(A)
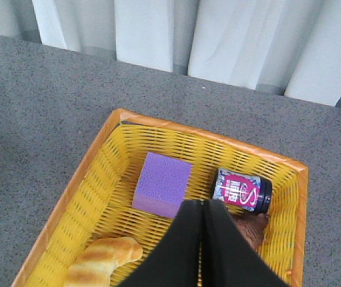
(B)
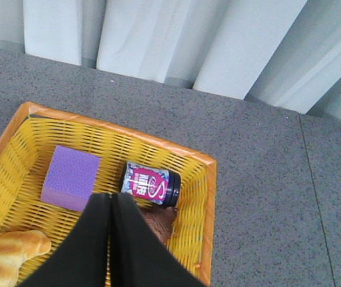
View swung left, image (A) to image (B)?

no

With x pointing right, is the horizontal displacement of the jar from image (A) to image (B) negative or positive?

negative

